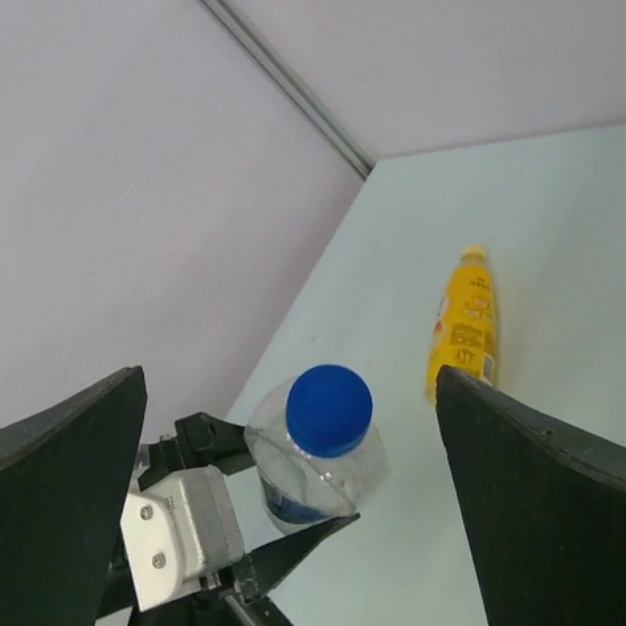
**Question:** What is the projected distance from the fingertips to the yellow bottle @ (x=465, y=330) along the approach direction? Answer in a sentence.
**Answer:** Along the tool axis, the yellow bottle @ (x=465, y=330) sits beyond the tool tip by 256 mm.

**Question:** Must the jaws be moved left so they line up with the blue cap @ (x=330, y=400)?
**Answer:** nope

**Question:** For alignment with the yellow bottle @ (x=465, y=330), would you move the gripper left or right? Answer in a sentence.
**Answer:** In the photo, the yellow bottle @ (x=465, y=330) is found to the right of the gripper.

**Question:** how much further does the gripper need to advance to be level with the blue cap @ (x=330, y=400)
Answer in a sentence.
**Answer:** Ignoring sideways offset, the blue cap @ (x=330, y=400) is ahead of the fingertips along the gripper's pointing direction by 10 mm.

